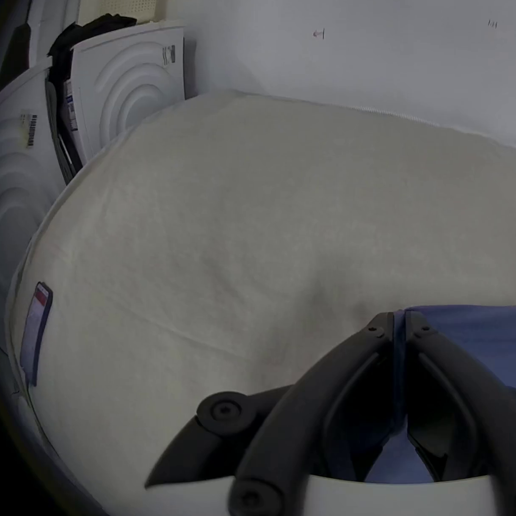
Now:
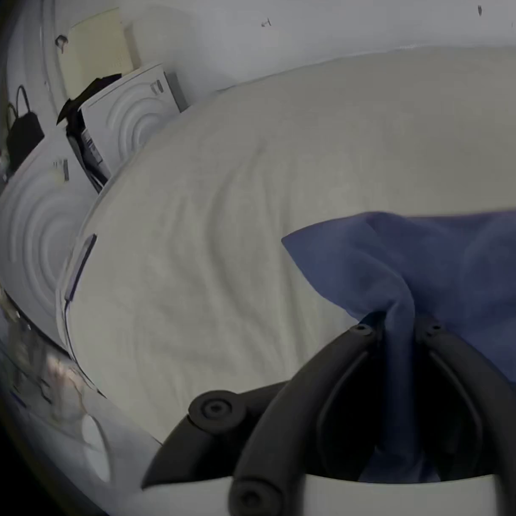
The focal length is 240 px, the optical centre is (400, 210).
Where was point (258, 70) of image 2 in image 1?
[288, 85]
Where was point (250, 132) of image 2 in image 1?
[319, 281]
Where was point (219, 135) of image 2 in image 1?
[252, 238]
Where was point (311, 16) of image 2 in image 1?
[371, 51]
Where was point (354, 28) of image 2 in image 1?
[411, 85]
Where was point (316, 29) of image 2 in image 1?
[370, 68]
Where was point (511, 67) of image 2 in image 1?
out of view
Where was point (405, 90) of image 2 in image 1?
[510, 268]
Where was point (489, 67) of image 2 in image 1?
out of view
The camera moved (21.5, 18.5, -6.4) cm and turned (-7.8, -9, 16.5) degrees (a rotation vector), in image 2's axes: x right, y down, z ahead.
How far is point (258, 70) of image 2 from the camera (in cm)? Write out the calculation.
In image 1: (288, 85)
Lens distortion: too large to triangulate
Depth by eye ≈ 91.1 cm
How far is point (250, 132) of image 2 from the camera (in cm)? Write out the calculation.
In image 1: (319, 281)
Lens distortion: too large to triangulate
Depth by eye ≈ 32.8 cm
